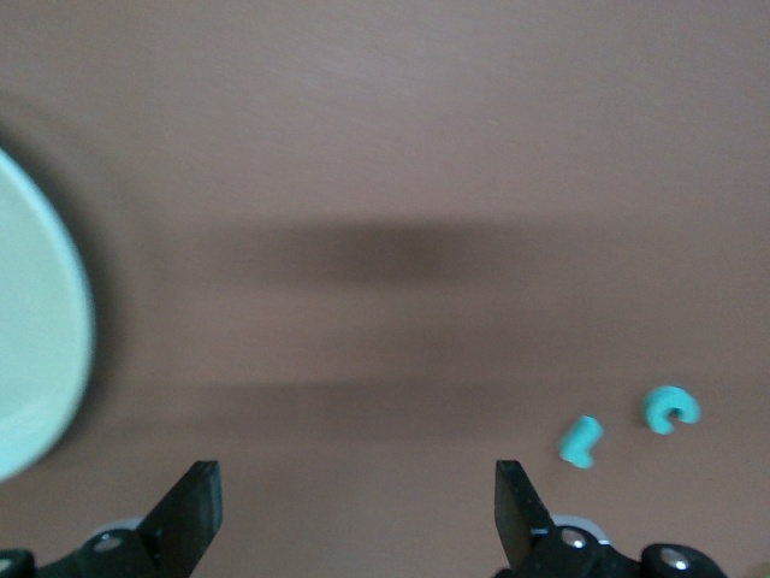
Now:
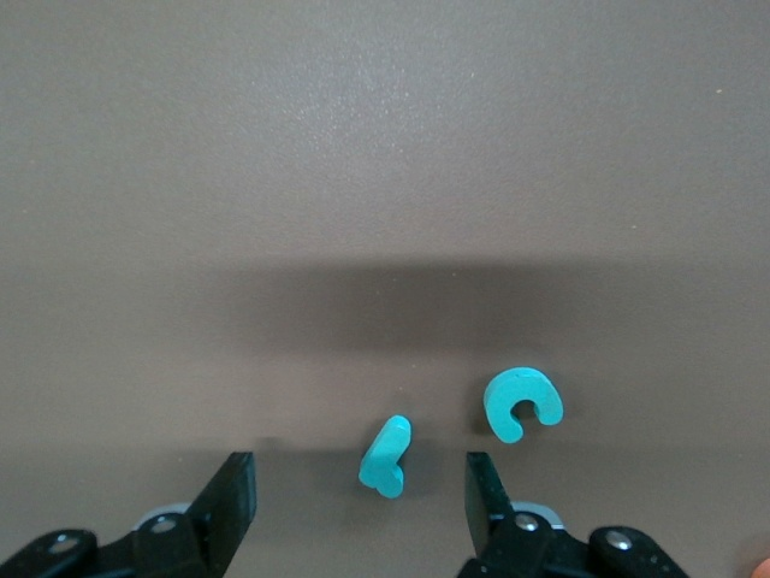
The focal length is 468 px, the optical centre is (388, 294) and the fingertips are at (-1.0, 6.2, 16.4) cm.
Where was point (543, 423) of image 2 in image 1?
[686, 422]
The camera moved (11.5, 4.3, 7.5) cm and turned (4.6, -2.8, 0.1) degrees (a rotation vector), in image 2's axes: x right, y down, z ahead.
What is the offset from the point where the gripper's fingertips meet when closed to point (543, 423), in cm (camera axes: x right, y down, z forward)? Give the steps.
Same point in image 1: (686, 422)
Lens distortion: small
Without the rotation = (686, 422) rotated by (-4.6, 2.8, -0.1) degrees = (728, 468)
Shift in x = 728 − 543 = 185 px
Pixels from centre = 728 − 388 = 340 px
Depth = (focal length × move right − pixels from centre × move ahead) / shift = (468 × 11.5 − 340 × 7.5) / 185 = (5382 − 2550) / 185 = 2832 / 185 = 15.3 cm
Right of the camera = (x − centre x) × depth / focal length = (543 − 388) × 15.3 / 468 = 5.1 cm
Down from the camera = (y − centre y) × depth / focal length = (423 − 294) × 15.3 / 468 = 4.2 cm
From the fingertips = (right, down, depth) − fingertips = (5.1, 4.2, 15.3) − (-1.0, 6.2, 16.4) = (6.1, -2.0, -1.1) cm
Between the fingers? no
